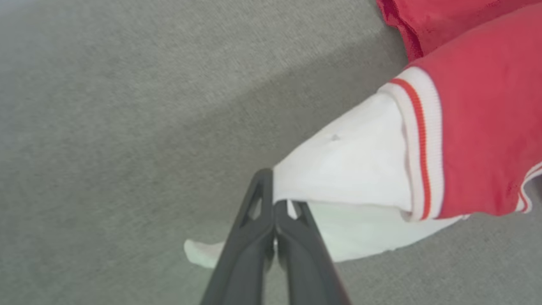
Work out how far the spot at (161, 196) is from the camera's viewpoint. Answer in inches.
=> 7.6
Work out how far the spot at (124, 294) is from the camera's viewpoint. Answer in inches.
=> 7.2
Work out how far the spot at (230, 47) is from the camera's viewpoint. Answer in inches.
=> 8.7
